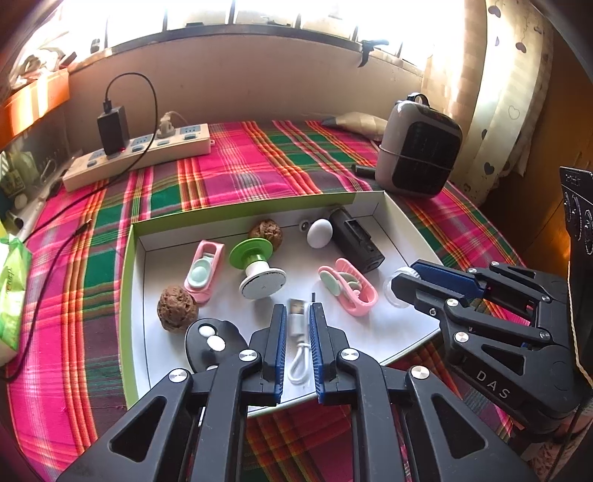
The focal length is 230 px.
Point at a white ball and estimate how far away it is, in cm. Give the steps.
Position in the image: (320, 233)
Edge pixels: (314, 248), (325, 219)
Size in the image = sqrt((325 - 314)^2 + (248 - 219)^2) = 31 px
Physical size: about 2.6 cm
Distance from the camera = focal length * physical size / size in the image = 230 * 2.6 / 31 = 19.3 cm
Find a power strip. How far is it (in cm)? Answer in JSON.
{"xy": [190, 141], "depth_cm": 26.5}
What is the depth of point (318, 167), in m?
0.303
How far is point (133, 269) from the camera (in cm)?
13.3
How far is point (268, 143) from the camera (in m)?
0.337
